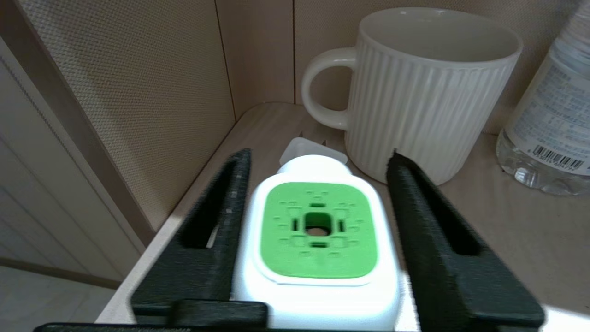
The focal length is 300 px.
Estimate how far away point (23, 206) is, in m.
0.734
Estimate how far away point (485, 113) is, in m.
0.178
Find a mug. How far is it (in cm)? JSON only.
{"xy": [404, 91], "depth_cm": 16.7}
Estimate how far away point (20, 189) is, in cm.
67.5
